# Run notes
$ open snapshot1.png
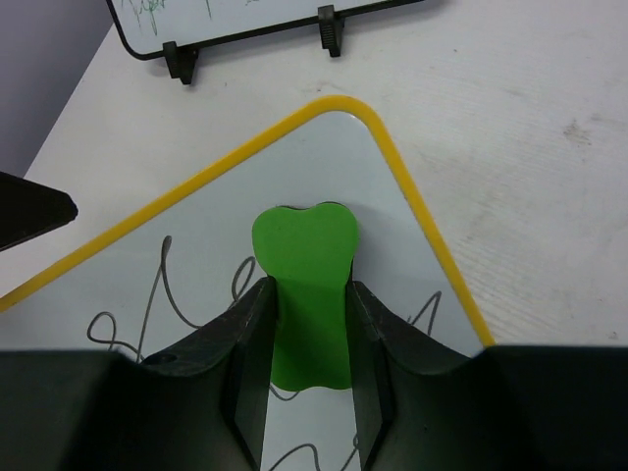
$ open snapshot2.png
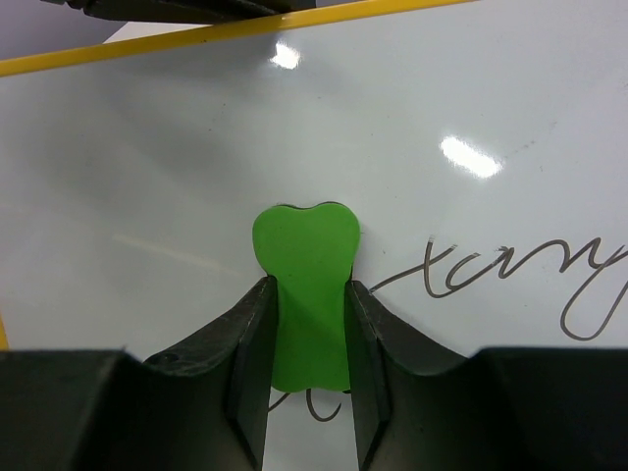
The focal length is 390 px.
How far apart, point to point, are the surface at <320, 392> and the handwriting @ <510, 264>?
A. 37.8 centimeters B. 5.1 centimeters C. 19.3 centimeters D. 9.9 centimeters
D.
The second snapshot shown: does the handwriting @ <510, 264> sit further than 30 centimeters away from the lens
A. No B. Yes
A.
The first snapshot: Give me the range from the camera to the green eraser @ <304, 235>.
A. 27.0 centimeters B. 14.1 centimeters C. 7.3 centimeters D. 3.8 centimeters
B.
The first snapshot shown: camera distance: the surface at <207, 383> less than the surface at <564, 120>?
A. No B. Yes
B.
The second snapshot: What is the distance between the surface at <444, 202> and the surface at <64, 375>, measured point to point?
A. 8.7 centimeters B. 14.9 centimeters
B.
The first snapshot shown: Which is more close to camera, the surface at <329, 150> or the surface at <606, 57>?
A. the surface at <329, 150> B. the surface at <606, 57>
A.
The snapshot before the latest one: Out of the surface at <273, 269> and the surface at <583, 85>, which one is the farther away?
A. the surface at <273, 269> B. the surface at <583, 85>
B.
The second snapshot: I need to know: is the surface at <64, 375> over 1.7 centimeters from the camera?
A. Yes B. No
A.
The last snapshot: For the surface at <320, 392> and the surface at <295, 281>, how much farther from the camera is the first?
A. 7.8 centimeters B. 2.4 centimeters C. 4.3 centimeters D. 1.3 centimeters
B.
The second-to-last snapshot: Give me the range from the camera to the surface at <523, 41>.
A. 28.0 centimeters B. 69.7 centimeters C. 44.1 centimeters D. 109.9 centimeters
A.
